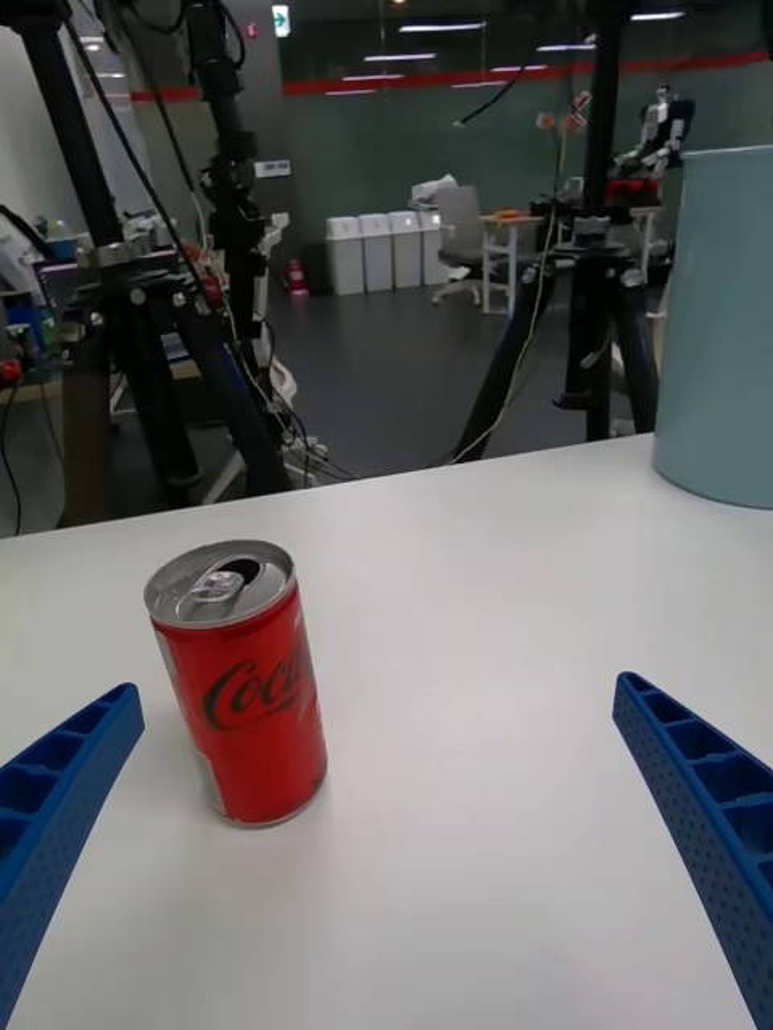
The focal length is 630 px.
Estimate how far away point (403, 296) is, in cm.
625.8
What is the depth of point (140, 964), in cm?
20.0
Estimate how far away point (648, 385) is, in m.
0.80
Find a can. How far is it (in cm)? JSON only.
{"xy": [239, 683], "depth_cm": 21.0}
